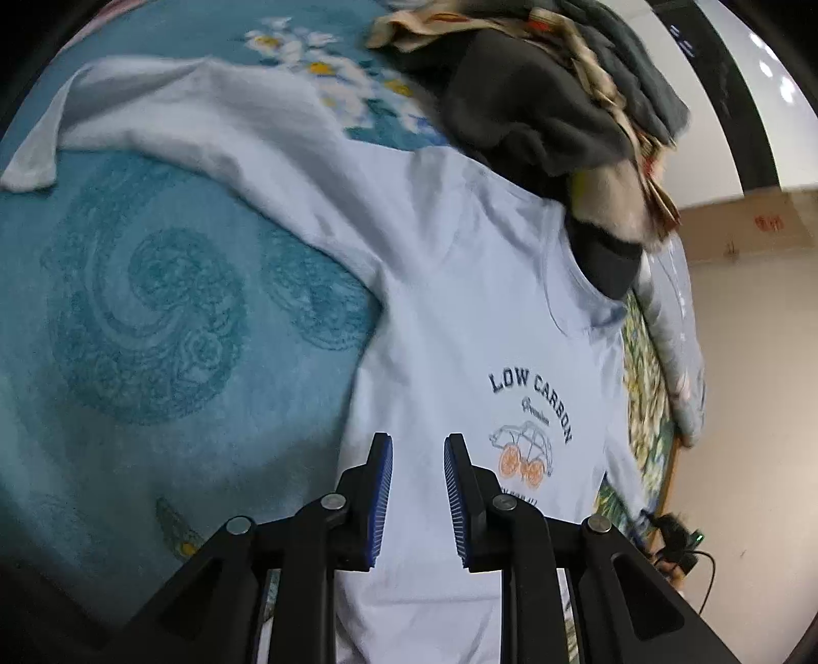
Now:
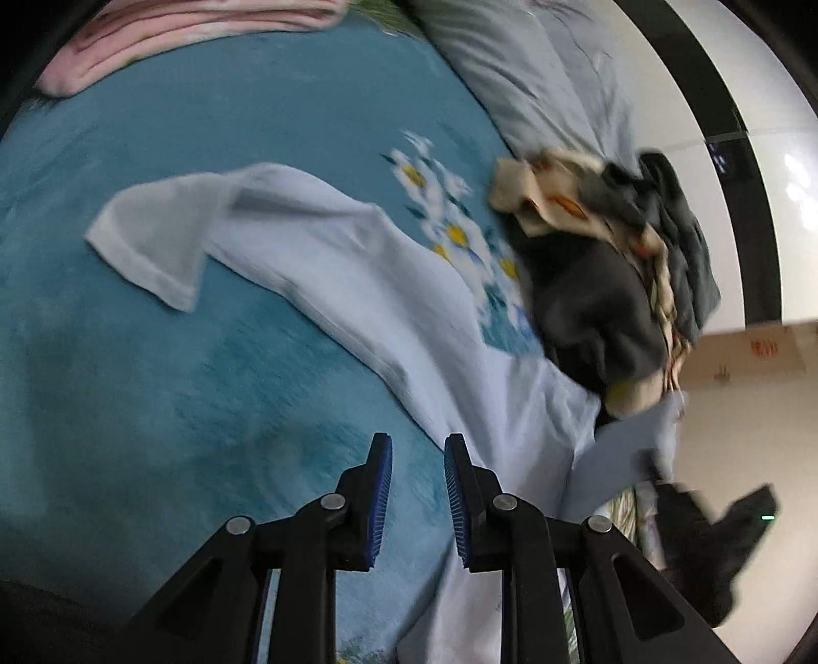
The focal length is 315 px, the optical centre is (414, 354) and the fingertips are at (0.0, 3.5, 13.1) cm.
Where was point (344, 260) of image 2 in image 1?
[184, 106]
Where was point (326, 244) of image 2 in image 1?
[169, 102]
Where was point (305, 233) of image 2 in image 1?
[150, 102]
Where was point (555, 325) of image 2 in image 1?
[466, 123]
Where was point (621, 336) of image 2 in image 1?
[555, 121]
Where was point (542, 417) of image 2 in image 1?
[482, 223]
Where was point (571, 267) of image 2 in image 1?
[462, 62]
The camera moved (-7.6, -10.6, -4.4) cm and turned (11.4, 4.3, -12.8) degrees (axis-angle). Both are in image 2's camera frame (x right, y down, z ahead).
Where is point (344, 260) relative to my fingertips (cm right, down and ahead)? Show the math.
Same point in image 1: (184, 106)
Lens distortion: too large to triangulate
Depth ~ 17.1 cm
Right of the camera ~ -4.0 cm
Down from the camera ~ -5.4 cm
From the fingertips = (right, down, depth) - fingertips = (-4.0, -5.4, 17.1) - (0.0, 3.5, 13.1) = (-4.0, -8.9, 4.0) cm
Is that point where the fingertips would close? no
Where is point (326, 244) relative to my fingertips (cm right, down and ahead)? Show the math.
Same point in image 1: (169, 102)
Lens distortion: too large to triangulate
Depth ~ 16.5 cm
Right of the camera ~ -5.0 cm
Down from the camera ~ -6.2 cm
From the fingertips = (right, down, depth) - fingertips = (-5.0, -6.2, 16.5) - (0.0, 3.5, 13.1) = (-5.0, -9.7, 3.4) cm
Is that point where the fingertips would close? no
